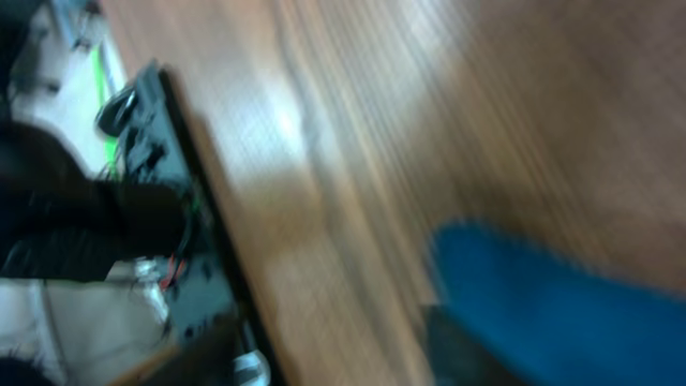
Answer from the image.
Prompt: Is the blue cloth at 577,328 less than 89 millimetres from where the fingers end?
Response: no

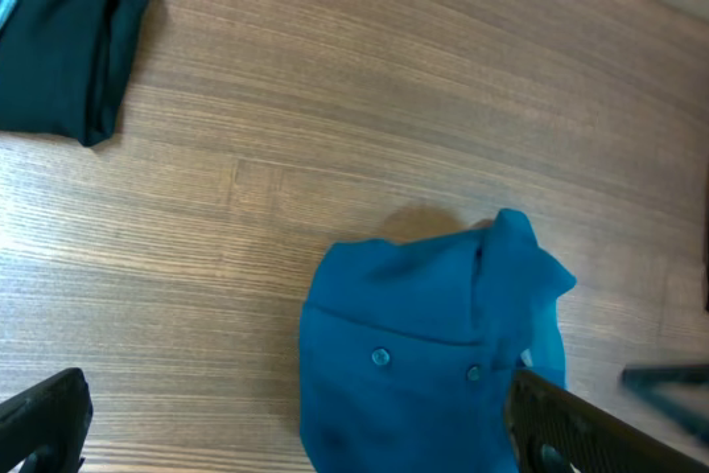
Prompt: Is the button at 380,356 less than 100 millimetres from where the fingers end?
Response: no

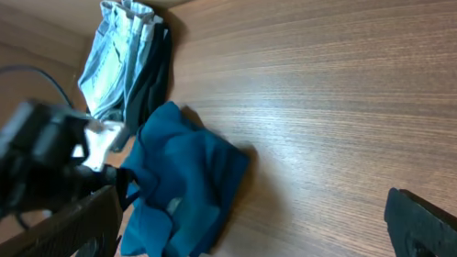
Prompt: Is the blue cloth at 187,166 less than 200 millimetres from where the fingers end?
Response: no

